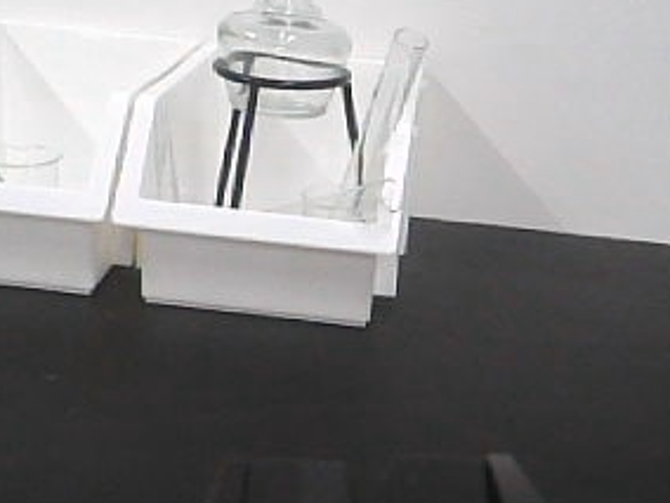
### Is the point at (284, 69) less than 2000 mm out from the lens?
Yes.

### What's the range from the camera to the point at (36, 135)?
835 mm.

### Can you measure the point at (284, 69) to the point at (451, 53)?
199 mm.

### So which is further, the point at (192, 345) or the point at (451, 53)?
The point at (451, 53).

### Is the point at (196, 459) nearer to the point the photo was taken from than the point at (331, 175)?
Yes.

### What's the z-distance of the point at (234, 3) from the camera?
818 mm.

### Find the distance between the point at (36, 135) and the point at (234, 3).
170 mm.

